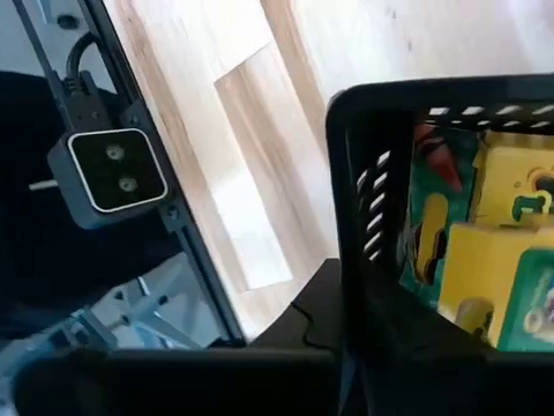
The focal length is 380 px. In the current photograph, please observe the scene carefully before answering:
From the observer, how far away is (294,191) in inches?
7.33

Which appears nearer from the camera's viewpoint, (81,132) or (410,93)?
(410,93)

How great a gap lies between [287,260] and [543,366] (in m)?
0.169

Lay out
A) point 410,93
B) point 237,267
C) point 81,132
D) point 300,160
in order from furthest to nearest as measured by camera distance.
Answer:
point 237,267, point 81,132, point 300,160, point 410,93

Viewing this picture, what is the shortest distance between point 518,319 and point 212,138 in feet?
0.543

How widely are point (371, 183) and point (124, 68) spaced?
19.5cm

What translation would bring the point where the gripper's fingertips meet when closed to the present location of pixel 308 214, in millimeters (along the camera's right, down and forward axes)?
(-5, -16, 78)

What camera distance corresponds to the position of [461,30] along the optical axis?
12.7 cm

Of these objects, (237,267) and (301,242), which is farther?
(237,267)

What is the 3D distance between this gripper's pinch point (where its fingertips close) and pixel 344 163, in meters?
0.040

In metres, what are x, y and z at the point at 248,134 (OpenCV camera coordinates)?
(-0.014, -0.037, 0.194)

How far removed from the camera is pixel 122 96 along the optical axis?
0.785ft

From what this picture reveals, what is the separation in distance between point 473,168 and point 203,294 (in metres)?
0.192

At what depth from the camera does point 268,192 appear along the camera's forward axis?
0.644 ft

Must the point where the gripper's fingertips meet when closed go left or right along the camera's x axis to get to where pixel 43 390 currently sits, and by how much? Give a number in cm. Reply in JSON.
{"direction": "left", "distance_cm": 4.3}

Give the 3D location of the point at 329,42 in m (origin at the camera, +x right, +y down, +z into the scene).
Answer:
(0.022, -0.070, 0.157)

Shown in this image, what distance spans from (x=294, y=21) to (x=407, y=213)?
3.95 inches

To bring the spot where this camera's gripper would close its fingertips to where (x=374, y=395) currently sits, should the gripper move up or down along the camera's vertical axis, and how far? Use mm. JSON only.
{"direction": "down", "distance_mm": 20}

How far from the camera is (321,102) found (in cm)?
16.6

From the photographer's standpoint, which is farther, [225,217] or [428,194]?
[225,217]

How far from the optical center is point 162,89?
0.222 metres

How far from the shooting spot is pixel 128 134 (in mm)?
217

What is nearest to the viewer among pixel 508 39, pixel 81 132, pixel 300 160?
pixel 508 39

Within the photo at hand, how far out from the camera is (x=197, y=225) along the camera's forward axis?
0.768 ft

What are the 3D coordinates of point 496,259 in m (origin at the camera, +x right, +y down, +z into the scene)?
(0.060, 0.014, 0.097)

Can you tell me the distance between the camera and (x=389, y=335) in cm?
6.3

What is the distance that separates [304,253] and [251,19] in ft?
0.378
